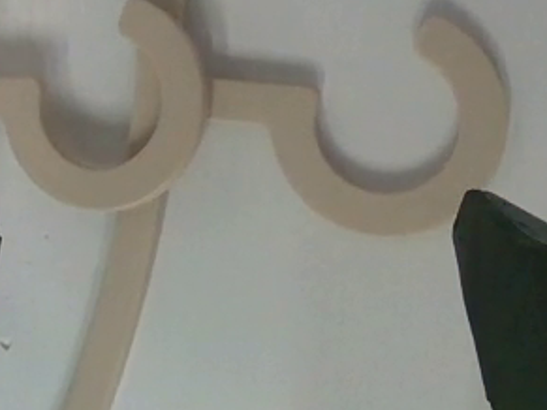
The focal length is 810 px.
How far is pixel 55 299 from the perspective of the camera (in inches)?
12.05

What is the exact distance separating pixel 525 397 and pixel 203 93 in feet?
0.622

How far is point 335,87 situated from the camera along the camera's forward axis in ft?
0.915

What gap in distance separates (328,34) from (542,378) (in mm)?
184

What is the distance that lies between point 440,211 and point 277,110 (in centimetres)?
6.5

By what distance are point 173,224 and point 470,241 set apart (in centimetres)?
16.7

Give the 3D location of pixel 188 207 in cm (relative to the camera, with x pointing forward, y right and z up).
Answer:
(29.3, -3.1, 0.0)

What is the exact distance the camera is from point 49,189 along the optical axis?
0.303 m

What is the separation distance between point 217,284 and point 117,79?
0.273ft

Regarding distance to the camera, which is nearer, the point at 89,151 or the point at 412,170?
the point at 412,170

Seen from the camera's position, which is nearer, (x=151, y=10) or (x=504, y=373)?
(x=504, y=373)

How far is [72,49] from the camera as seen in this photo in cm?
29.9

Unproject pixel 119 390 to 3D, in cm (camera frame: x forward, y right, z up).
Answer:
(30.3, -5.7, -6.7)

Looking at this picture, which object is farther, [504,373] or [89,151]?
[89,151]

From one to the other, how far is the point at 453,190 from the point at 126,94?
0.397 ft

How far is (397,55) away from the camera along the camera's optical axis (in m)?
0.273

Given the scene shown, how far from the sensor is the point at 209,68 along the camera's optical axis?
28.8 cm

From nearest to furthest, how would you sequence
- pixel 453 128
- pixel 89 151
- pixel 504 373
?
pixel 504 373 → pixel 453 128 → pixel 89 151

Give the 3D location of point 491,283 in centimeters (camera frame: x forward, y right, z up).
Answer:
(13.3, 3.5, -1.2)

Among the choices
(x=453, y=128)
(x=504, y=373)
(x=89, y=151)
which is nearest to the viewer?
(x=504, y=373)

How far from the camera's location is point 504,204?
13.5cm

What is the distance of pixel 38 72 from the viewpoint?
0.302 m

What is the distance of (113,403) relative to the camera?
11.96 inches
